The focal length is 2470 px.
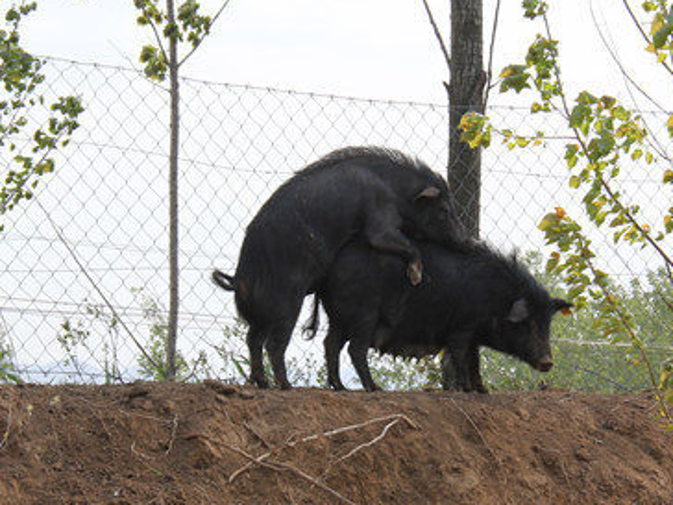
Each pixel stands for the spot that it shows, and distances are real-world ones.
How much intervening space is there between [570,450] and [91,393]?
2.33 m

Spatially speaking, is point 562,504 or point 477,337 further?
point 477,337

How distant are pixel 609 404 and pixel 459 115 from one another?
94.7 inches

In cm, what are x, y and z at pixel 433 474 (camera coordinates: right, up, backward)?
(42, -97, -1077)

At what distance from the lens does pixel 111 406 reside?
1047 cm

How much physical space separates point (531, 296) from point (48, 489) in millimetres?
5355

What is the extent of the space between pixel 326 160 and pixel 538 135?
599 centimetres

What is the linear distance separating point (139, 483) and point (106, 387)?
155 cm

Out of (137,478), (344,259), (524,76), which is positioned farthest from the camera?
(344,259)

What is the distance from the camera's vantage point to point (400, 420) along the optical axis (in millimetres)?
11041

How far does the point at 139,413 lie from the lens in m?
10.4

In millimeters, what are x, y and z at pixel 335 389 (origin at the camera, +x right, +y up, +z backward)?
(-5, -711, -12871)

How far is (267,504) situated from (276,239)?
8.51 feet

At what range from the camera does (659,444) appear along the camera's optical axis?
39.6 feet

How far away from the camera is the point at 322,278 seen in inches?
504

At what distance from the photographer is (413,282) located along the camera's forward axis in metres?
13.0

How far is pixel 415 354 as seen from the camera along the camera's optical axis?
13.8 metres

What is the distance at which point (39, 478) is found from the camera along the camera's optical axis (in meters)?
9.44

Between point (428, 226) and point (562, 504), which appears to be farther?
point (428, 226)

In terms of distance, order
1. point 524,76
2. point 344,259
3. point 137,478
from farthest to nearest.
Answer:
point 344,259, point 137,478, point 524,76

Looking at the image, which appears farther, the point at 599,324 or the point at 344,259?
the point at 344,259

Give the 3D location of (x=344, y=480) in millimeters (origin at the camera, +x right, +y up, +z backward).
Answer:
(35, -957, -10415)

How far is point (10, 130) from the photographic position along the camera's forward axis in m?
15.6
